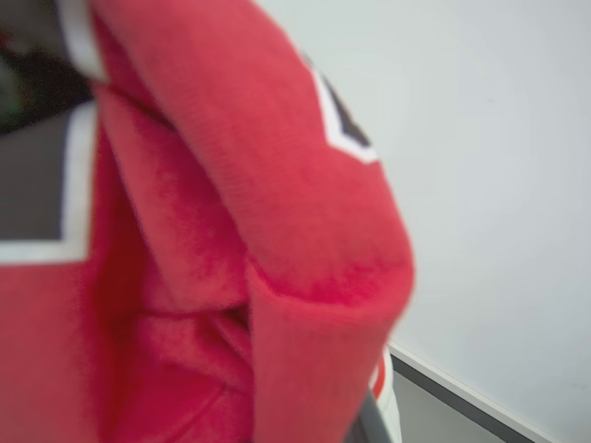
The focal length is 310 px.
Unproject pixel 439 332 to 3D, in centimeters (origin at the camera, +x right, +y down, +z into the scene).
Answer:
(30.9, 23.8, 63.7)

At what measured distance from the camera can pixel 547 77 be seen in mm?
440

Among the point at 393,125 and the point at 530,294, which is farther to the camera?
the point at 393,125

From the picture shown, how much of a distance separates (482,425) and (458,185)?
50.0 centimetres

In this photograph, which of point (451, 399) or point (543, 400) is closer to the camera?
point (543, 400)

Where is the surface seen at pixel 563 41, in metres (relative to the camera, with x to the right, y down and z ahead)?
(0.370, -0.250, 0.420)

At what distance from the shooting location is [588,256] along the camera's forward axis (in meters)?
0.446

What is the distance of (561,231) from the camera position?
463mm

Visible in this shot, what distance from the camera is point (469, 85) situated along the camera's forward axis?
0.511 metres

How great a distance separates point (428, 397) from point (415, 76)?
0.659 m

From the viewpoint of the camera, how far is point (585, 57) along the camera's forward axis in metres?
0.407

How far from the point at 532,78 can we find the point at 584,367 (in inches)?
18.69

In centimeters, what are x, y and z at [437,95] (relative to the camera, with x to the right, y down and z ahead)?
(24.8, -22.0, 54.8)

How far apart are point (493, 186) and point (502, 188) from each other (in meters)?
0.014

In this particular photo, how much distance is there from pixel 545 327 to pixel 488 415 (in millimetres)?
232

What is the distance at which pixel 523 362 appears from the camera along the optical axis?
536mm

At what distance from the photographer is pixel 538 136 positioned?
462mm

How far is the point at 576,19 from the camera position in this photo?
0.405 meters

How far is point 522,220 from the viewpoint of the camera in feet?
1.629

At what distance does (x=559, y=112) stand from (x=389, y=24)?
32.1cm

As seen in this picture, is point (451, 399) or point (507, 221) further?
point (451, 399)
